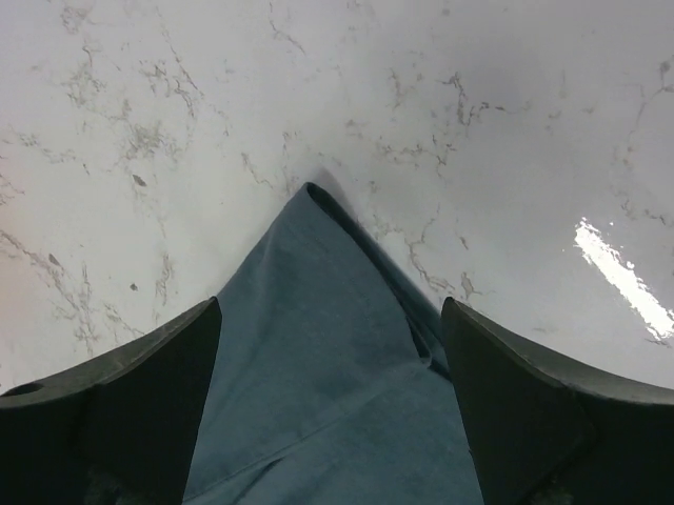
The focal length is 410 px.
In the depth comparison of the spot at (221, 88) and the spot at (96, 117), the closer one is the spot at (221, 88).
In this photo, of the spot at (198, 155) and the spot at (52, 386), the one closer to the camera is the spot at (52, 386).
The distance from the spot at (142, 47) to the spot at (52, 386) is 25.5 cm.
